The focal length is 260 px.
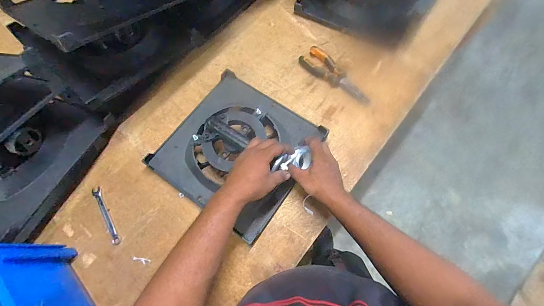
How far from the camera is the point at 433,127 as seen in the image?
149.8cm

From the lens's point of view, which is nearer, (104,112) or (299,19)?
(104,112)

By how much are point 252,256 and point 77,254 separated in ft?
1.189

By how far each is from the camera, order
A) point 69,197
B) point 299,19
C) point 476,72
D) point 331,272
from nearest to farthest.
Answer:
point 331,272 < point 69,197 < point 299,19 < point 476,72

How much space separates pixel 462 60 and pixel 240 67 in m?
1.664

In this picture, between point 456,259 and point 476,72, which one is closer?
point 456,259

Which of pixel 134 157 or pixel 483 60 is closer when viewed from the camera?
pixel 134 157

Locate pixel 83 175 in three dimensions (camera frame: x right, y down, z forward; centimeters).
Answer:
(-42.5, 5.1, 58.0)

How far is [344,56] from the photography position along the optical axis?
2.234ft

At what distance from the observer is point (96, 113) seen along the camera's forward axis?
569 millimetres

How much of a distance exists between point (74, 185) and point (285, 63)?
0.573m

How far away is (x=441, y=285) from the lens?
1.105 feet

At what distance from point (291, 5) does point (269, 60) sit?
0.191 m

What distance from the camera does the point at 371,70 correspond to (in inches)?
26.16

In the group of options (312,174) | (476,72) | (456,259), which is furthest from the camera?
(476,72)

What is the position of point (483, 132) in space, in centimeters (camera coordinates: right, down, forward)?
(123.5, -11.8, 149.9)

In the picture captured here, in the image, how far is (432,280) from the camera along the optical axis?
344mm

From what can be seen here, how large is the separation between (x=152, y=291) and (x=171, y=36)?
560mm

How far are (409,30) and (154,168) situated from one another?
718 mm

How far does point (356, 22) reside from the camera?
71.3cm

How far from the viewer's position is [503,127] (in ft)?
4.929

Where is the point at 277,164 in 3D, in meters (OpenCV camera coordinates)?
(0.010, 0.021, 0.477)

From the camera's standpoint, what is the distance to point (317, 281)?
12.74 inches
